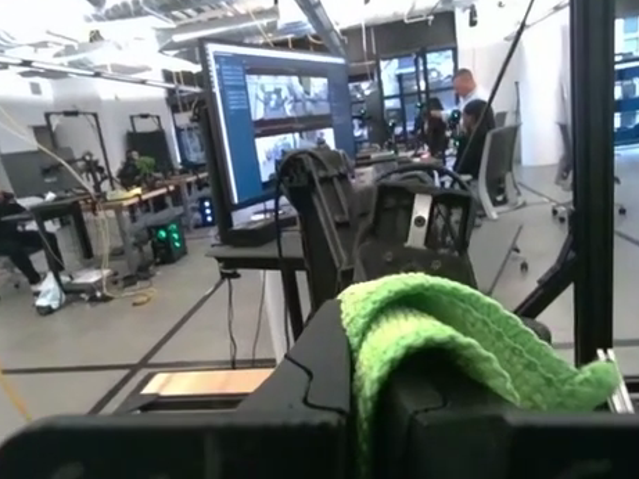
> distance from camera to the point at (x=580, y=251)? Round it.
Maybe 0.6 metres.
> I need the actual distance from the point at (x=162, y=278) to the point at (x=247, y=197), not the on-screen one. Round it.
They're about 4.2 metres apart.
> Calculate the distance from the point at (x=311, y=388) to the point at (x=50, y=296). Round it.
Around 5.3 metres.
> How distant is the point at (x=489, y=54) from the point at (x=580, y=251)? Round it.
Roughly 5.9 metres.
